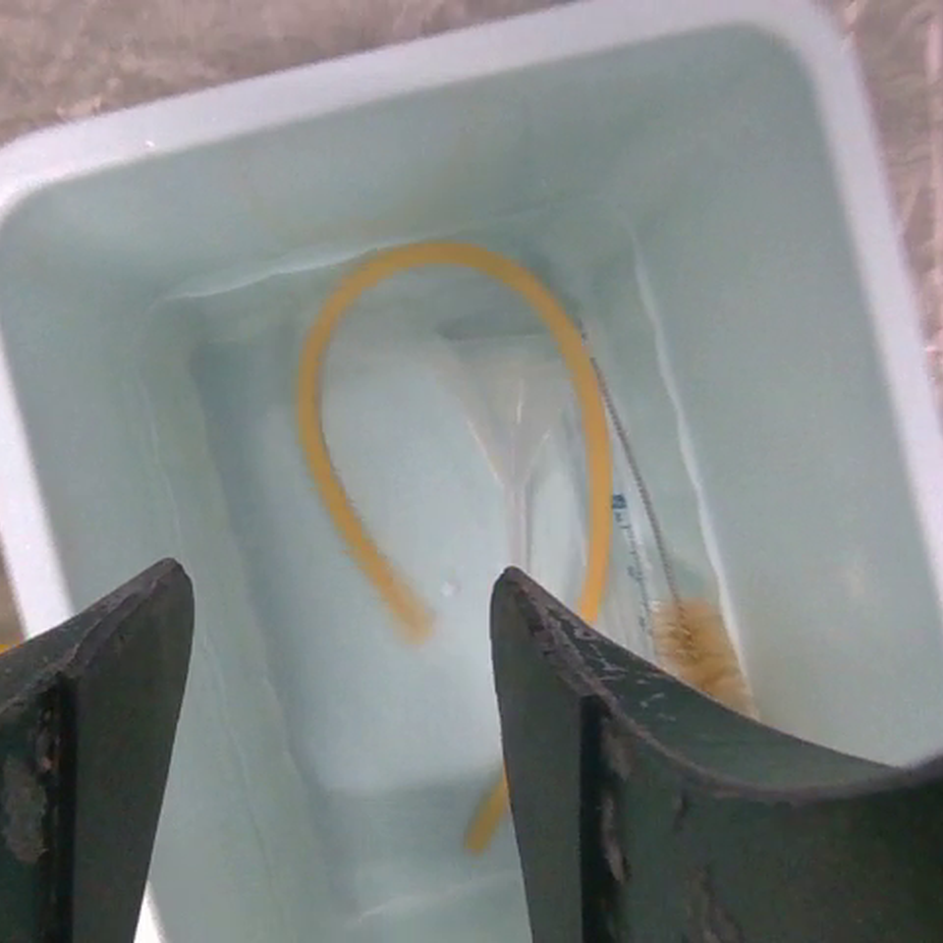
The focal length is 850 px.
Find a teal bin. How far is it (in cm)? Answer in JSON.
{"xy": [629, 142], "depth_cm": 24.2}
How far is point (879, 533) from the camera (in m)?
0.21
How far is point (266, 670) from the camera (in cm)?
32.7
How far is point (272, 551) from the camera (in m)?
0.33
